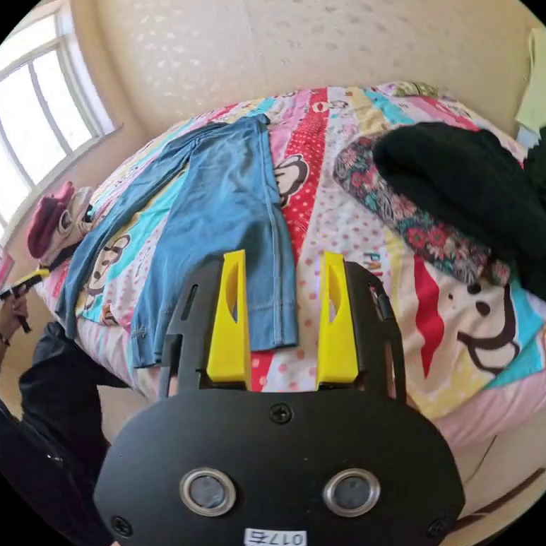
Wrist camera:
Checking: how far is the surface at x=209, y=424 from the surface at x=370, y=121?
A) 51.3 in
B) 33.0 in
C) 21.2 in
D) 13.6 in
B
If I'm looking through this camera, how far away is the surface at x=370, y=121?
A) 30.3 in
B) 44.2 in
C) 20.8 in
C
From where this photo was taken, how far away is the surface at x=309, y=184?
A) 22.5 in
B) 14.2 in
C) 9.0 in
B
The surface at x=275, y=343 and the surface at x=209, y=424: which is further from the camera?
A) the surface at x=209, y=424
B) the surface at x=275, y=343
B
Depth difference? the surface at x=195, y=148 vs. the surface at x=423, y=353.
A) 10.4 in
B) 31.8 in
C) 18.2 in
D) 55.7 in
C
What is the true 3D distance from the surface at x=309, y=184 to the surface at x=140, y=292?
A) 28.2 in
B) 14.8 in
B
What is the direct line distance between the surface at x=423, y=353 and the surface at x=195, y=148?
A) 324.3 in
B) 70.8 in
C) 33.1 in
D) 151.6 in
C
